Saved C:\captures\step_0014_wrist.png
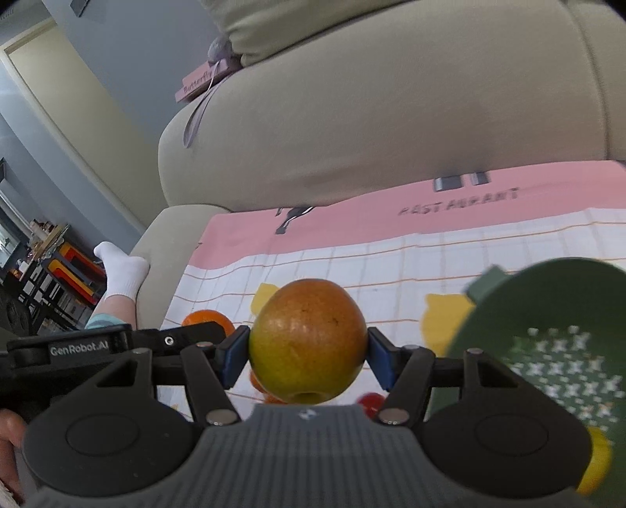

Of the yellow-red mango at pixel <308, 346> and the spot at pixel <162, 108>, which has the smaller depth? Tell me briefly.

It's the yellow-red mango at pixel <308, 346>.

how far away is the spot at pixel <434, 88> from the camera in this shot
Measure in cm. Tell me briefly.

Estimated at 32.9 centimeters.

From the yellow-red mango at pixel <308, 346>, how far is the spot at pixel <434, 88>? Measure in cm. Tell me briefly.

Estimated: 39.5 centimeters.

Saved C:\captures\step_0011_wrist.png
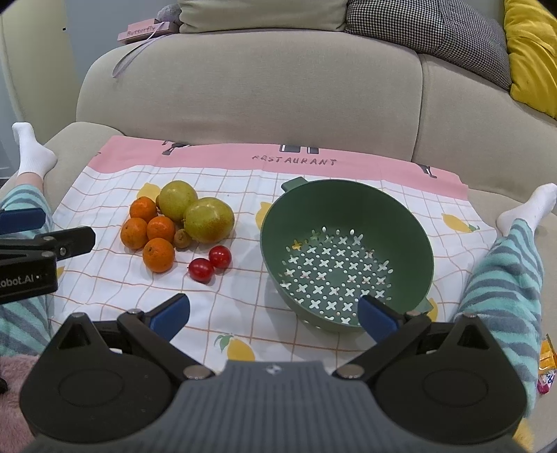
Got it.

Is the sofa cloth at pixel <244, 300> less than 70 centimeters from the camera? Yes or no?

Yes.

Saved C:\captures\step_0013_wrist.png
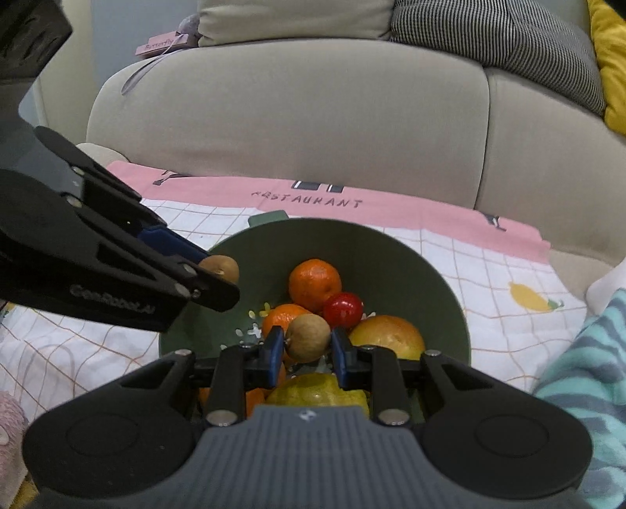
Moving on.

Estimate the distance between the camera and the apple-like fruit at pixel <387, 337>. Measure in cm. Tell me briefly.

Maybe 18.7 centimeters.

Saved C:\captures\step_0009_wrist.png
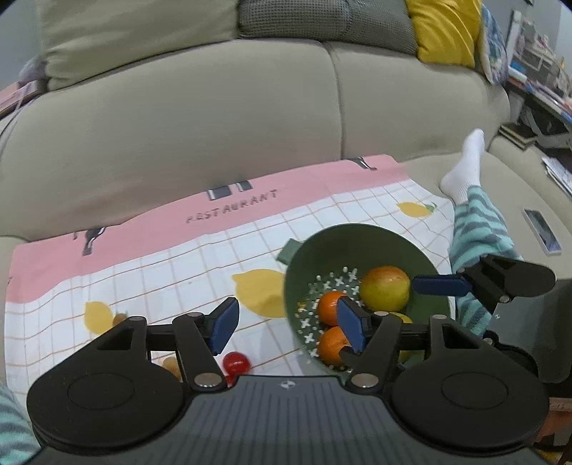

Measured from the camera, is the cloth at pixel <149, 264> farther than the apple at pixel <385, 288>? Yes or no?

Yes.

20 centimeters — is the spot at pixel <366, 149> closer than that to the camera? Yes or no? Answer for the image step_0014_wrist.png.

No.

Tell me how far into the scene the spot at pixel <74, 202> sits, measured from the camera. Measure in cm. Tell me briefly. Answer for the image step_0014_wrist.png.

About 141.6 centimeters from the camera.

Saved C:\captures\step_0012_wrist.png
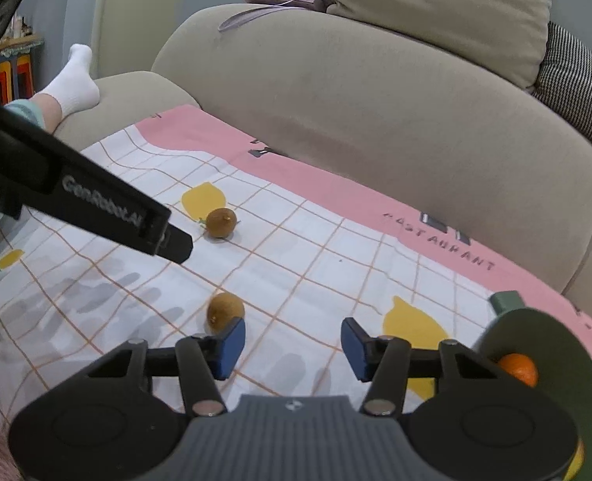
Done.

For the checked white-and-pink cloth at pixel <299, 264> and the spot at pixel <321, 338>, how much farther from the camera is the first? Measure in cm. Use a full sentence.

The checked white-and-pink cloth at pixel <299, 264> is farther by 5.4 centimeters.

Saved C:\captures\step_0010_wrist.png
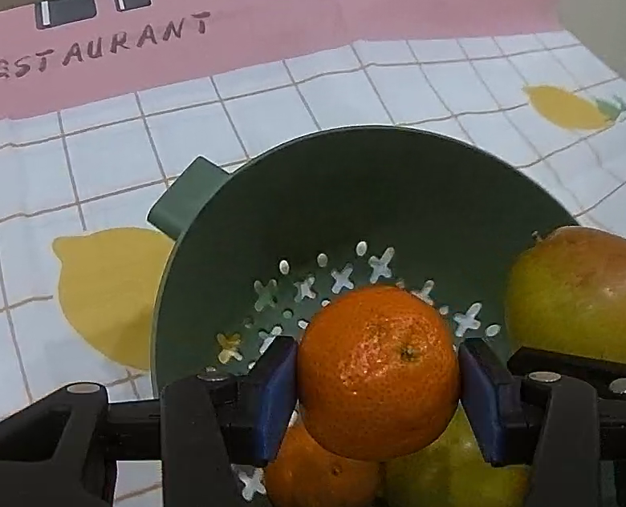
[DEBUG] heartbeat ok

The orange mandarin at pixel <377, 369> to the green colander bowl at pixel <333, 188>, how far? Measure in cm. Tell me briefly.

Best guess: 14.1 centimeters.

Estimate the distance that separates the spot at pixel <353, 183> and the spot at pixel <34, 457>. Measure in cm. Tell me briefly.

~20.1 centimeters

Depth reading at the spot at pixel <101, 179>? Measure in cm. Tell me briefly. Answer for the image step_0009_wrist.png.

Close to 39.4 centimeters.

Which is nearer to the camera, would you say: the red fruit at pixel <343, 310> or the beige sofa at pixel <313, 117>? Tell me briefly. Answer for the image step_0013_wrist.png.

Going with the red fruit.

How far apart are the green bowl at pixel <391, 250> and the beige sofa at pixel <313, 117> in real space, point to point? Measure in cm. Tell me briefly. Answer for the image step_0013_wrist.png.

It comes to 32.9 centimeters.

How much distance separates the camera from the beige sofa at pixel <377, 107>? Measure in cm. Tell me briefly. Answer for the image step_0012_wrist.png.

I'd estimate 40.1 centimeters.

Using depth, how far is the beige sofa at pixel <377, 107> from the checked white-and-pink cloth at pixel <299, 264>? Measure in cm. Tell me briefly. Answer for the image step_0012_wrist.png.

roughly 29.4 centimeters

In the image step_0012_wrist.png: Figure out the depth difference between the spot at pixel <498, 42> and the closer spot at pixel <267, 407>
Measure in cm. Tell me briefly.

Something like 26.8 centimeters.

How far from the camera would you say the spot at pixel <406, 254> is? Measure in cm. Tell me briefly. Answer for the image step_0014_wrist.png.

Close to 32.4 centimeters.

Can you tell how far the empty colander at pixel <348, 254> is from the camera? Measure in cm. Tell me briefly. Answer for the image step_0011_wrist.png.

Maybe 35.2 centimeters.

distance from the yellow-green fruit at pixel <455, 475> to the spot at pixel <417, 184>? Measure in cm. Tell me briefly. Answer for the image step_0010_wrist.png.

Around 13.0 centimeters.

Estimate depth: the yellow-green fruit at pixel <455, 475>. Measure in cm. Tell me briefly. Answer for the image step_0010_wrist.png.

That's 21.0 centimeters.

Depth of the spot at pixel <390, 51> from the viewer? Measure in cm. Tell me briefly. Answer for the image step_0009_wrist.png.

It's roughly 52.6 centimeters from the lens.

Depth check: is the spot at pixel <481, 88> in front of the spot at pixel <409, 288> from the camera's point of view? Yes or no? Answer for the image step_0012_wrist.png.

No.

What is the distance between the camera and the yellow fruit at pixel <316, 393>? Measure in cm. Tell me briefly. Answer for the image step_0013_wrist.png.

It's about 15.9 centimeters away.

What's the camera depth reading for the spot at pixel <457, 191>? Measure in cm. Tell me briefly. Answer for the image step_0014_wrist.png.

Roughly 35.0 centimeters.

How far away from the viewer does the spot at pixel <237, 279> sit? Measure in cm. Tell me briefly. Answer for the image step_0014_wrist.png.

45.2 centimeters from the camera.

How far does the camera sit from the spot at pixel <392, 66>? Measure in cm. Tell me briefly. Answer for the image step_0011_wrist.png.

44.9 centimeters or so.

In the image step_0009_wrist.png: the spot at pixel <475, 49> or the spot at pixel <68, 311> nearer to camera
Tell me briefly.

The spot at pixel <68, 311> is the nearer one.

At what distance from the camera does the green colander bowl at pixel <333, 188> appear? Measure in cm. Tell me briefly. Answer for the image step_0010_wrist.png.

Approximately 26.2 centimeters.

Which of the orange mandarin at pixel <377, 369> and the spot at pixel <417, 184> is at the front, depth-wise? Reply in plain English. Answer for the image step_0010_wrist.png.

The orange mandarin at pixel <377, 369>, by the look of it.

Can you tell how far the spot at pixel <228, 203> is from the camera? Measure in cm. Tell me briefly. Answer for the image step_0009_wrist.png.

It's roughly 45.6 centimeters from the lens.

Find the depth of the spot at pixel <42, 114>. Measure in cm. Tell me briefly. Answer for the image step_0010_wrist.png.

I'd say 31.7 centimeters.

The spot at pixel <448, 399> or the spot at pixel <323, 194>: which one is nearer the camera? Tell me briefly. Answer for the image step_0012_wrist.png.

The spot at pixel <448, 399> is in front.

